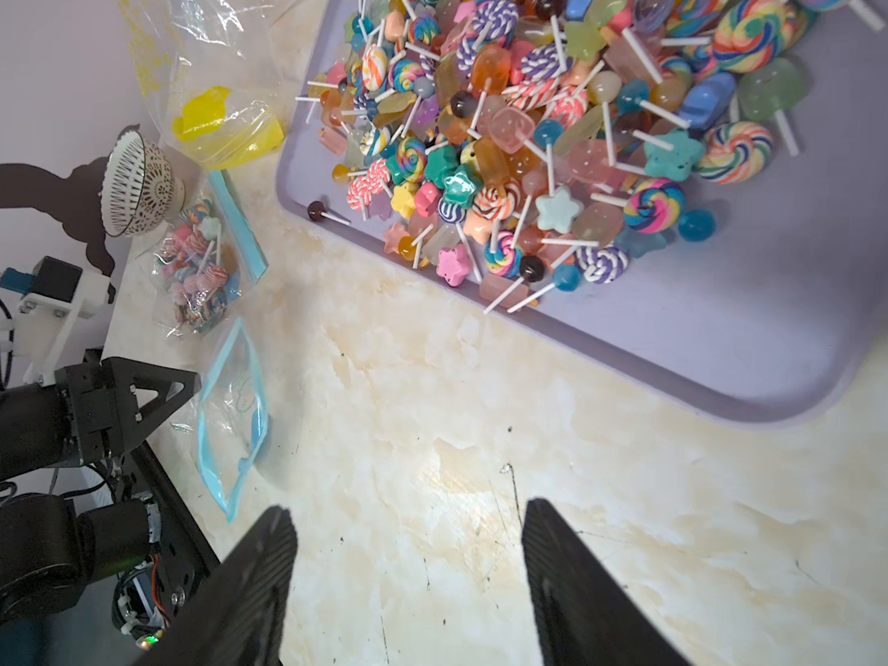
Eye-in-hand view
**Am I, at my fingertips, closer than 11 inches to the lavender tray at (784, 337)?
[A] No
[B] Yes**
[B]

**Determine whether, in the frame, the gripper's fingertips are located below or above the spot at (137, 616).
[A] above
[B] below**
[A]

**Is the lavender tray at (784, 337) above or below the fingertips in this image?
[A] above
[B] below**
[A]

